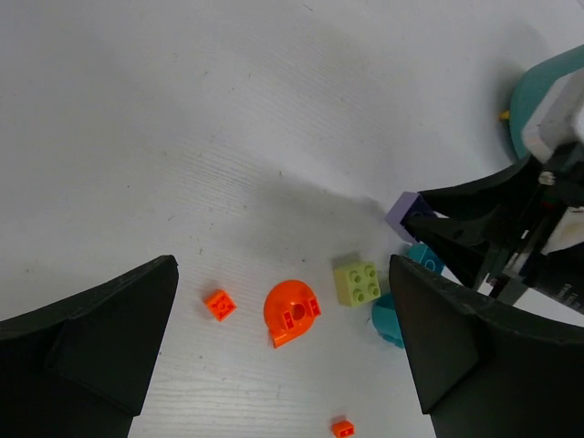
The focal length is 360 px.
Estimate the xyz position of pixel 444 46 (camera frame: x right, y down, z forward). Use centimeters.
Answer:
(16.3, -19.3, 38.3)

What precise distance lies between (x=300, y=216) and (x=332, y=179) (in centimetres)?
4.6

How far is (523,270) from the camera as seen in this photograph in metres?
0.191

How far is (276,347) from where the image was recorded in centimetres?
28.1

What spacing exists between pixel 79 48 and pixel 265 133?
0.135 metres

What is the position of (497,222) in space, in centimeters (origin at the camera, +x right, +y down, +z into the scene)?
(10.9, -0.1, 19.0)

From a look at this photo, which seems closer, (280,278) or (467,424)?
(467,424)

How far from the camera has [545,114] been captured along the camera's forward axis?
0.499 ft

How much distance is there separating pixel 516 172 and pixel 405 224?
94mm

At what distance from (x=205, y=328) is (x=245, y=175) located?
0.118 metres

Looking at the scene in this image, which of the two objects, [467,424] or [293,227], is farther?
[293,227]

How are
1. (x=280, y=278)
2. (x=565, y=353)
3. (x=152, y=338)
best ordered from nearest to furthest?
(x=565, y=353), (x=152, y=338), (x=280, y=278)

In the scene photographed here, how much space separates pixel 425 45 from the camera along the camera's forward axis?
0.370 metres

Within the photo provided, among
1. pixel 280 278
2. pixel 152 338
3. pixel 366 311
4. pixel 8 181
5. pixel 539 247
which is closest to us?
pixel 152 338

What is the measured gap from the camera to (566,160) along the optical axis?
14.3 centimetres

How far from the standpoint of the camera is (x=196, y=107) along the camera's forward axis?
260 mm

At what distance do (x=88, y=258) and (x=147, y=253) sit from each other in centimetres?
3.5

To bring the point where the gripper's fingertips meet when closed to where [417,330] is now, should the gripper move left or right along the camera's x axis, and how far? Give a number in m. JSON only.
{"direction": "right", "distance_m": 0.046}

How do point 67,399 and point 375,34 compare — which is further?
point 375,34

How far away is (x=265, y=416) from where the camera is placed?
280 mm

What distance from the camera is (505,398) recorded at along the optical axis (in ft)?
0.224

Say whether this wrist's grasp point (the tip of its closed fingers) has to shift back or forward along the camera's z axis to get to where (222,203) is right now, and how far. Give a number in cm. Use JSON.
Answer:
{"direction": "forward", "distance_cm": 11.8}

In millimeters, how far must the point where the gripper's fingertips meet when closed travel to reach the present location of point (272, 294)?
139

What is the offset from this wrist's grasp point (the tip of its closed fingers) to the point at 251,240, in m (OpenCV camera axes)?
(-0.028, -0.004, 0.128)

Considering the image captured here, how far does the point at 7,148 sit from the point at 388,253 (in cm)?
29.9

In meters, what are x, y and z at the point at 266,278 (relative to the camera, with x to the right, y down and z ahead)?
(-0.022, 0.043, 0.282)

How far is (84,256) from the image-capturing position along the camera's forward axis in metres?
0.226
